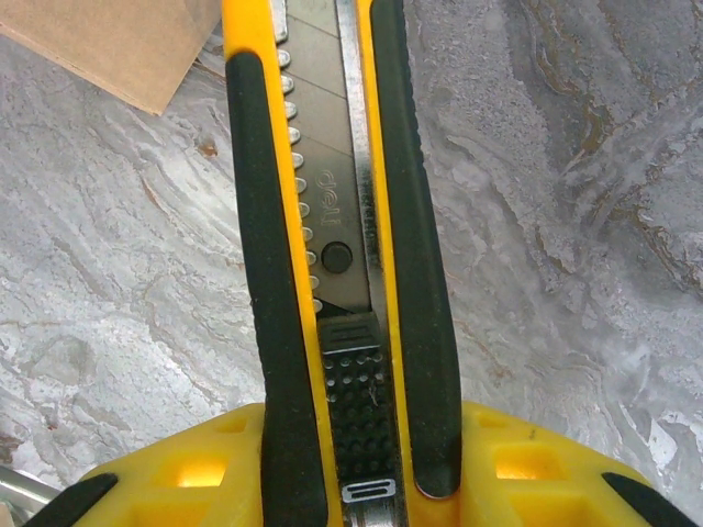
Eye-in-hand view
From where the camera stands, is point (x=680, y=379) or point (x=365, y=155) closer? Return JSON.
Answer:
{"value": "point (x=365, y=155)"}
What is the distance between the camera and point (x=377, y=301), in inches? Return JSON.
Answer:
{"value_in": 3.2}
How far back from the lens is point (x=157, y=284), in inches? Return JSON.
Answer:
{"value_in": 9.7}
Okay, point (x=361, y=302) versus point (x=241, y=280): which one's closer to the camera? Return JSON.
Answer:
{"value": "point (x=361, y=302)"}
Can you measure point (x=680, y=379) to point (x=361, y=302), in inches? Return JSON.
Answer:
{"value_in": 12.5}
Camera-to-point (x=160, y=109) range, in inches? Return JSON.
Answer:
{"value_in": 9.3}
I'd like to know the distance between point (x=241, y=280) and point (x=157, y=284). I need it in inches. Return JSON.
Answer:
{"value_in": 1.9}
